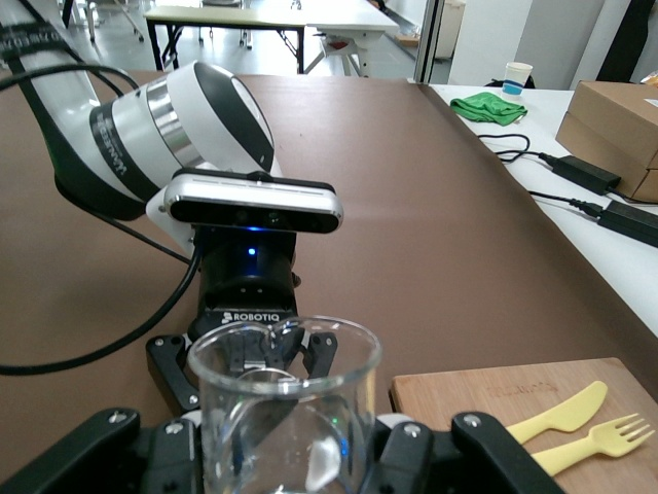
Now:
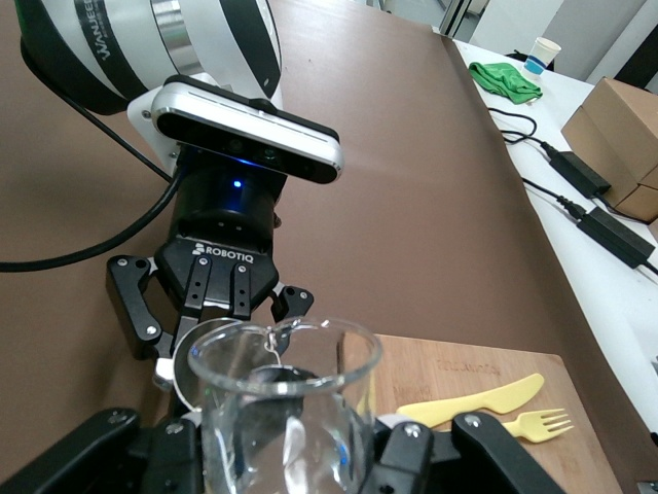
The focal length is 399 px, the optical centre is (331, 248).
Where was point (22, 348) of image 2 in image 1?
hidden
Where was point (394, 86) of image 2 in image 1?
[383, 138]
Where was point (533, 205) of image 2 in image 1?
[547, 214]
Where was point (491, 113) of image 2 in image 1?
[482, 139]
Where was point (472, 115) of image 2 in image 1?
[464, 146]
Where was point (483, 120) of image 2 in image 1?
[476, 148]
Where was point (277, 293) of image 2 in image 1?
[305, 346]
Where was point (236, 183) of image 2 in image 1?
[251, 251]
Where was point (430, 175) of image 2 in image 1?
[436, 210]
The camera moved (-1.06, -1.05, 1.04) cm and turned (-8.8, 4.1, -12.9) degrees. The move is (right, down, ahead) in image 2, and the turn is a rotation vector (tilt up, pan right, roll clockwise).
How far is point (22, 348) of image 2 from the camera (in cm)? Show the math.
Match in image 1: hidden, so can't triangulate
Depth ≈ 30.3 cm
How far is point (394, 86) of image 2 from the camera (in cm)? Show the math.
Match in image 1: (383, 138)
Lens distortion: small
Without the rotation = (383, 138) rotated by (8.8, -4.1, 12.9) degrees = (388, 83)
Parallax in x = 388 - 394 = -6 px, too small to triangulate
Depth ≈ 80.8 cm
